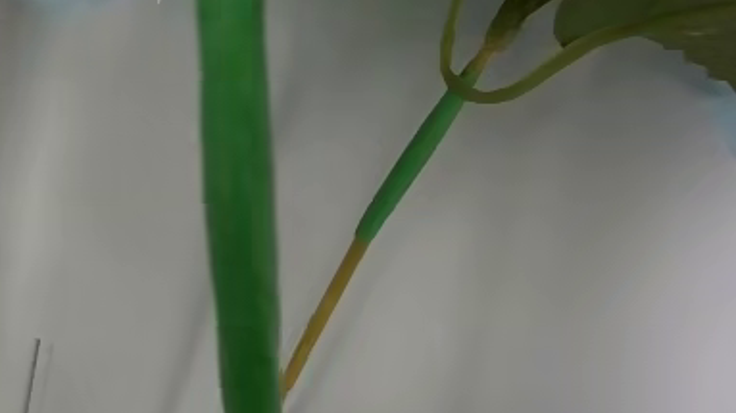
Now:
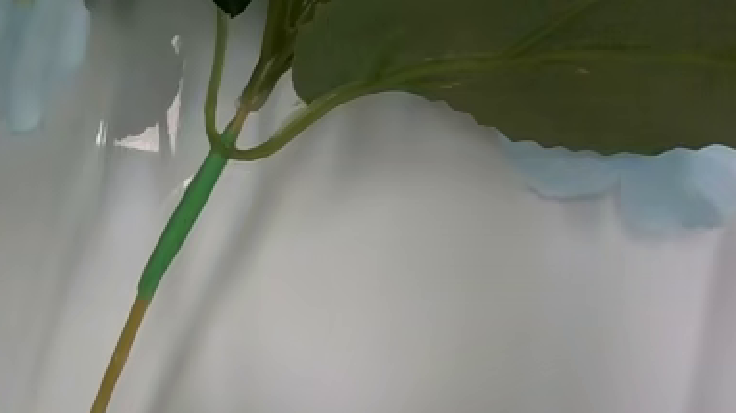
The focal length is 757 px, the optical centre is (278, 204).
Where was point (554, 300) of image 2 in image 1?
out of view
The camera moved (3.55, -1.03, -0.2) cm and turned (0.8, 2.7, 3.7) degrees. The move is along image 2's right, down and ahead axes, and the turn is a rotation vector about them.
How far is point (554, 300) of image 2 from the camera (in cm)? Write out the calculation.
Match in image 1: out of view, so can't triangulate
Estimated depth ≈ 17.1 cm
